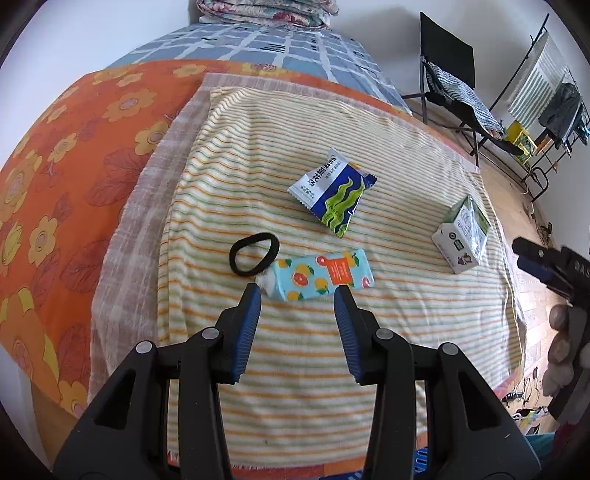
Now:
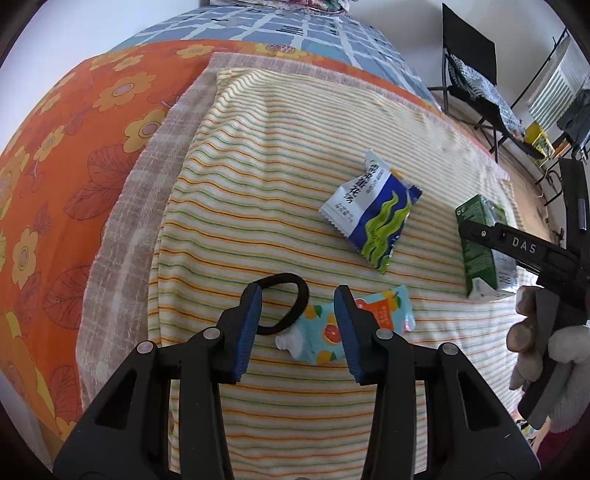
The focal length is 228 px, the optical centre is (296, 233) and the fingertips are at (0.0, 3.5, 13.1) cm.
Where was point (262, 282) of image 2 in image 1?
[246, 241]
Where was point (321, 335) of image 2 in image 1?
[291, 279]
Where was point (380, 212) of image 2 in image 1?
[337, 192]
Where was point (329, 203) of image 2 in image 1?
[295, 185]
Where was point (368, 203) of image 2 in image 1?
[327, 186]
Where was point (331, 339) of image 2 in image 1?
[299, 283]
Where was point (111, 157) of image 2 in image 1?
[125, 159]
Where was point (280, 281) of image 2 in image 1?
[258, 240]
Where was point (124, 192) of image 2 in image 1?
[138, 183]
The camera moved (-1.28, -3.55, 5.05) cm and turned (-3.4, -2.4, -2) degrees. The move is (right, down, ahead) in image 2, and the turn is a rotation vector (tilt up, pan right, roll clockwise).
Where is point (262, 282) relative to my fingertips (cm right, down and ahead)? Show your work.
Same point in image 1: (246, 241)
Lens distortion: small
With the camera's turn undone = (246, 241) rotated by (3.4, 2.4, 2) degrees = (256, 226)
Shift in y = 226 - 282 = -56 px
Pixels from centre = 226 - 233 = -7 px
Depth = (focal length · move down - pixels from centre · move ahead) / shift = (228 · (-3.55) - (-7) · 5.05) / (-56) = (-809.4 - (-35.35)) / (-56) = -774.05 / (-56) = 13.8 cm
Right of the camera = (x - centre x) · depth / focal length = (262 - 296) · 13.8 / 228 = -2.1 cm
Down from the camera = (y - centre y) · depth / focal length = (282 - 233) · 13.8 / 228 = 3.0 cm
From the fingertips = (right, down, depth) - fingertips = (-2.1, 3.0, 13.8) - (0.0, 3.5, 13.1) = (-2.1, -0.5, 0.7) cm
Between the fingers? maybe
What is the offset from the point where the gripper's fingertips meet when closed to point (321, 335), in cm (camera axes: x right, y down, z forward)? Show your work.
Same point in image 1: (291, 279)
Lens distortion: too large to triangulate
Depth ≈ 12.6 cm
Right of the camera ≈ 1.5 cm
Down from the camera ≈ 6.1 cm
From the fingertips = (right, down, depth) - fingertips = (1.5, 6.1, 12.6) - (0.0, 3.5, 13.1) = (1.5, 2.6, -0.5) cm
Between the fingers? no
